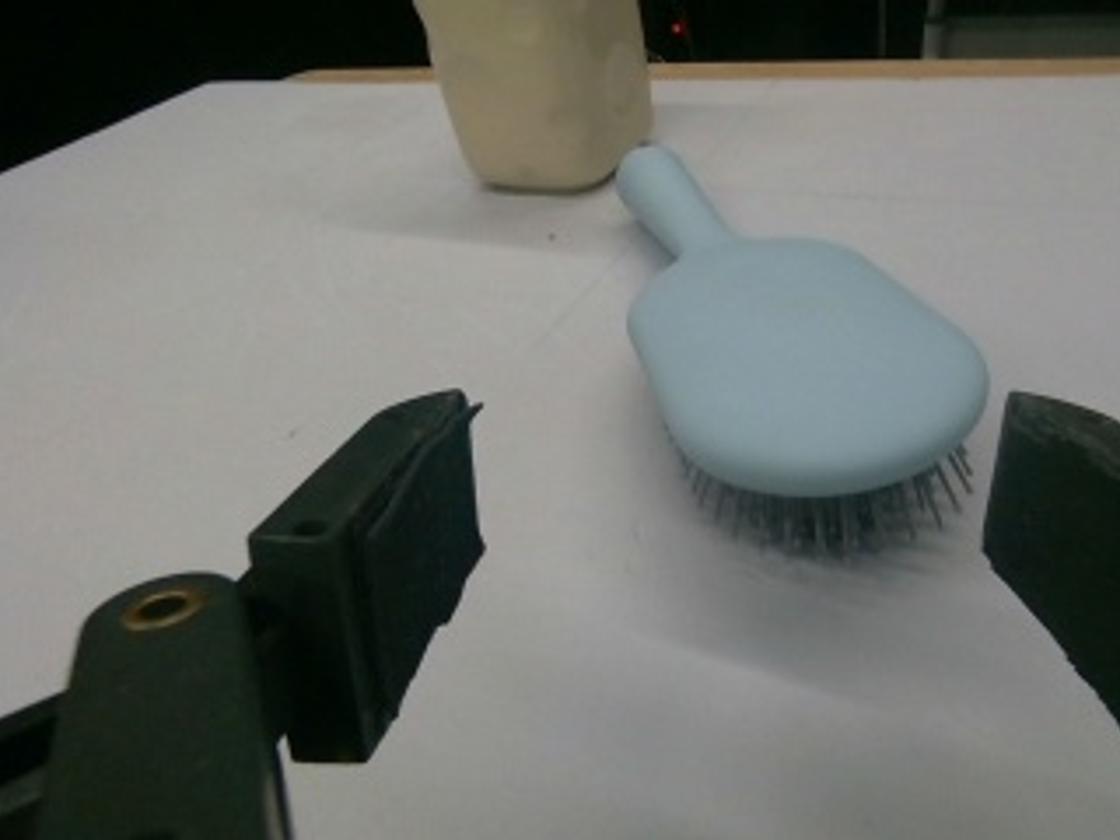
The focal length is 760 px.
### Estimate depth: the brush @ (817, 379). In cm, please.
16.8 centimetres

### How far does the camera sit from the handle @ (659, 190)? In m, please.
0.285 metres

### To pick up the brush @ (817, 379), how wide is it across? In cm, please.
10.1 centimetres

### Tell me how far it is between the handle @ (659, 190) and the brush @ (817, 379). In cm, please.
14.5 centimetres

